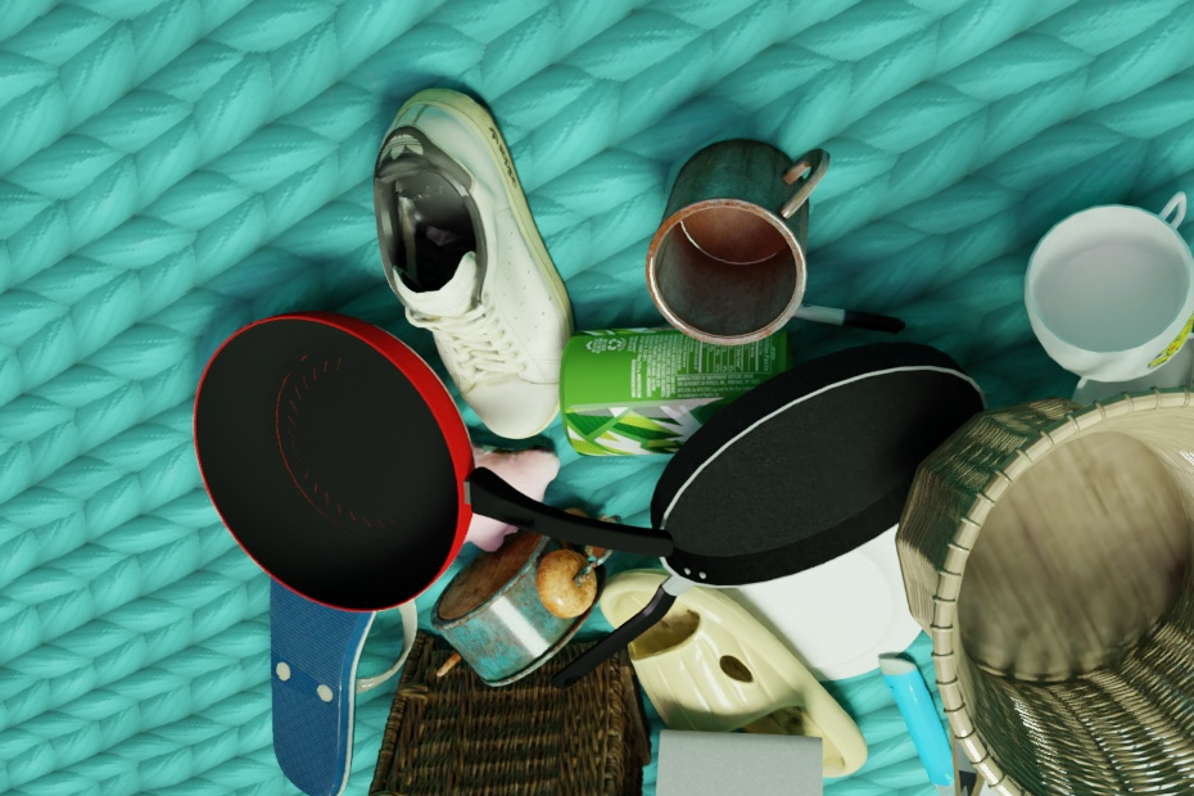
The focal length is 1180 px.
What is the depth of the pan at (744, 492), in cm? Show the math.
Edges: (555, 681), (974, 383)
Real size across the line of sight ~ 33.5 cm
Size in pixels = sqrt((974 - 555)**2 + (681 - 383)**2) = 514 px
Depth = focal length * real size / size in pixels = 1180 * 33.5 / 514 = 76.9 cm
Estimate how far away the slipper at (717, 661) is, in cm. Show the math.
Edges: (616, 574), (839, 778)
Real size across the line of sight ~ 22.9 cm
Size in pixels = sqrt((839 - 616)**2 + (778 - 574)**2) = 302 px
Depth = focal length * real size / size in pixels = 1180 * 22.9 / 302 = 89.5 cm
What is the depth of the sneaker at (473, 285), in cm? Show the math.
Edges: (403, 104), (537, 435)
Real size across the line of sight ~ 22.4 cm
Size in pixels = sqrt((537 - 403)**2 + (435 - 104)**2) = 357 px
Depth = focal length * real size / size in pixels = 1180 * 22.4 / 357 = 74.0 cm
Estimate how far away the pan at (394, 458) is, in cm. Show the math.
Edges: (199, 383), (670, 551)
Real size across the line of sight ~ 32.4 cm
Size in pixels = sqrt((670 - 199)**2 + (551 - 383)**2) = 500 px
Depth = focal length * real size / size in pixels = 1180 * 32.4 / 500 = 76.5 cm
